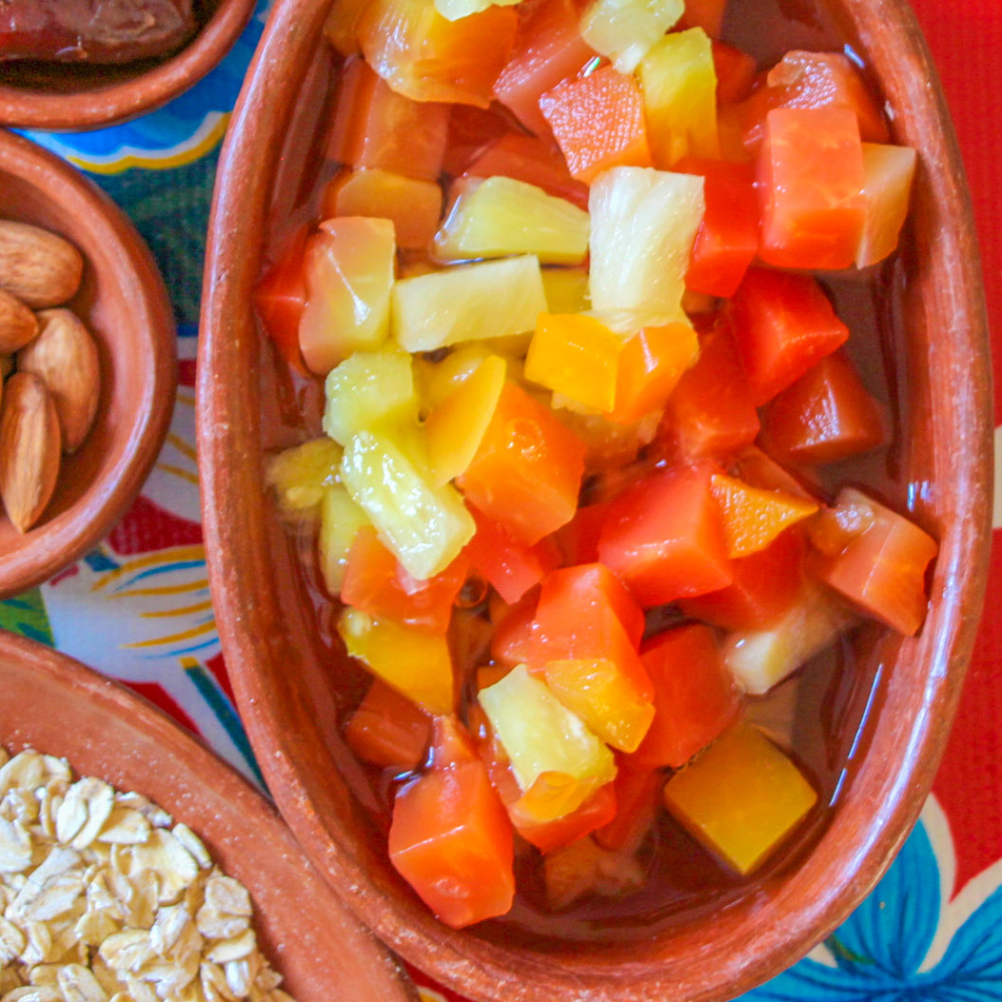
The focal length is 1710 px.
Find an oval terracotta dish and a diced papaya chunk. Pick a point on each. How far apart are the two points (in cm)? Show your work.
Oval terracotta dish: at (928, 436), depth ~ 24.4 cm
Diced papaya chunk: at (455, 834), depth ~ 23.7 cm
Offset in the image plane ~ 8.7 cm
Depth offset = 24.4 - 23.7 = 0.7 cm
Straight-line distance = sqrt(offset in the image plane**2 + depth offset**2) = sqrt(8.7**2 + 0.7**2) = 8.7 cm
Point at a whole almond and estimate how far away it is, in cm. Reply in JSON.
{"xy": [9, 259], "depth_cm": 25.8}
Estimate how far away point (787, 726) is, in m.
0.255
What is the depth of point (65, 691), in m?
0.256
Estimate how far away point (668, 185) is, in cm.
22.9
